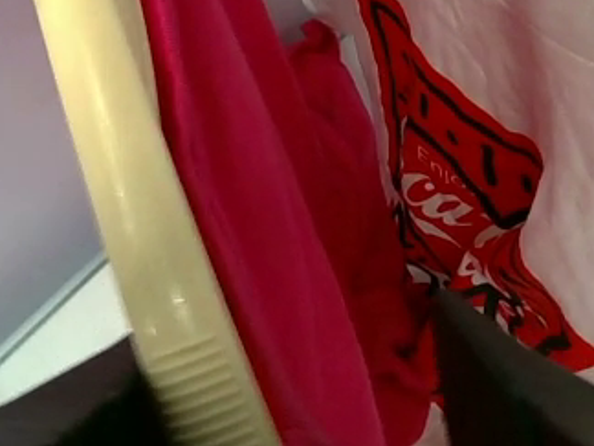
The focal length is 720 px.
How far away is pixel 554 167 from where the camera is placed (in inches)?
8.68

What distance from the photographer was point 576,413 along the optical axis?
0.270 ft

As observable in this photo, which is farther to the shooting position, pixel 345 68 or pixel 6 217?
pixel 345 68

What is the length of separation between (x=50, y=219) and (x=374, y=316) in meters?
0.264

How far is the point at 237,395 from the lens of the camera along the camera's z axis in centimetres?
9.9

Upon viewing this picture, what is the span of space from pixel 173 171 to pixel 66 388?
3.3 cm

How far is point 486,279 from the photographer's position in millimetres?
385

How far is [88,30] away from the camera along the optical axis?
10.4 centimetres

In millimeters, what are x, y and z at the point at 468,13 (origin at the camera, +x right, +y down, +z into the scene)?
(63, -77, 259)

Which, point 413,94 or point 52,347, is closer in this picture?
point 413,94

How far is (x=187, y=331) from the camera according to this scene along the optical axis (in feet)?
0.324

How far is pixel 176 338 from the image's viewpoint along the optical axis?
9.8cm

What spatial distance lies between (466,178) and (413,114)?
0.045m

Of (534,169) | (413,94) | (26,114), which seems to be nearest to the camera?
(534,169)

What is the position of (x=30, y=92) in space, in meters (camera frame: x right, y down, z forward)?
(-0.169, -0.083, 0.459)

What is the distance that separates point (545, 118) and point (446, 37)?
0.076m

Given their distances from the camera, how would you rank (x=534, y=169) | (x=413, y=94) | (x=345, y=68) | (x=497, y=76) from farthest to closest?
1. (x=345, y=68)
2. (x=413, y=94)
3. (x=534, y=169)
4. (x=497, y=76)

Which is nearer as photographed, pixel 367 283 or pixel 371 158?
pixel 367 283

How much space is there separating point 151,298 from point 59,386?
0.016 m

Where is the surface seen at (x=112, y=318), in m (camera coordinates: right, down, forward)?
(-0.143, 0.074, 0.564)

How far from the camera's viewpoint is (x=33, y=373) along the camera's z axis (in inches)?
22.10

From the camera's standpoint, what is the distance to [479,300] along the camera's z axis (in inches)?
15.88

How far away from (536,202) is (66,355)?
42.6 cm
